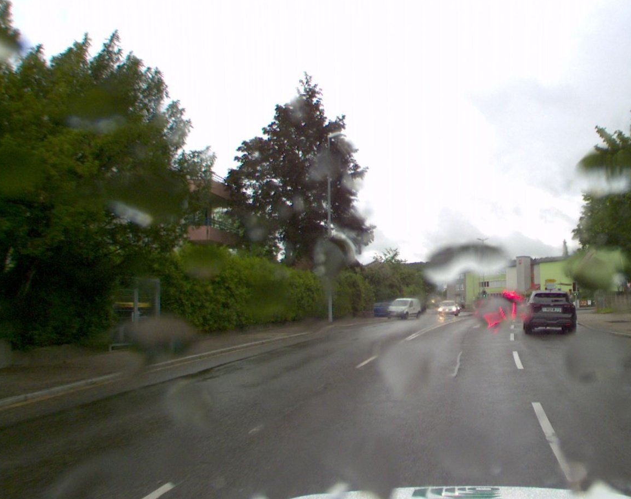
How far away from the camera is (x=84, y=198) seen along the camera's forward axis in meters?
11.5

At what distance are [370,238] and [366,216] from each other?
5.87ft

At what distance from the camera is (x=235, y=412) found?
7338 mm

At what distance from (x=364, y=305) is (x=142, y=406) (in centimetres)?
3373

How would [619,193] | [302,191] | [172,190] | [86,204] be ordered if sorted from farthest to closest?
[302,191]
[619,193]
[172,190]
[86,204]

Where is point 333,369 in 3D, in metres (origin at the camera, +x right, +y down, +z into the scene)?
(0.41, 2.35, 10.74)

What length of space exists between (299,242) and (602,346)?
2375cm

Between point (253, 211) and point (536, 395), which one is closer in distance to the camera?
point (536, 395)

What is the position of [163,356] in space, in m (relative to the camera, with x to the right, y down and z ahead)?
(-3.74, 2.78, 15.16)

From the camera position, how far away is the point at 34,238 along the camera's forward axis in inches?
437

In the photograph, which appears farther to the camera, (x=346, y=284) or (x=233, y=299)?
(x=346, y=284)

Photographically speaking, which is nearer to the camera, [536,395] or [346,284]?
[536,395]

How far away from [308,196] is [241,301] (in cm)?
1305

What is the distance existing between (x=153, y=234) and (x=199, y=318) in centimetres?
757

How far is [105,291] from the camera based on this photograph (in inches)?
645

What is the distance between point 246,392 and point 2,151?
627cm

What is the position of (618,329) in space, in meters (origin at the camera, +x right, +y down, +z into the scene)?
(10.69, 2.78, 16.97)

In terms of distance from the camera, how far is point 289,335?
2209 cm

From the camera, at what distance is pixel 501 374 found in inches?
349

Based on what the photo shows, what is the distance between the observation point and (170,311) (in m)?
19.2

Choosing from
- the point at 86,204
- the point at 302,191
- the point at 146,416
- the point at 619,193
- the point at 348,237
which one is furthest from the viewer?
the point at 302,191

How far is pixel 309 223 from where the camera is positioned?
38.4 metres

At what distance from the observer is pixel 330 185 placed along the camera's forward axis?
3387 cm
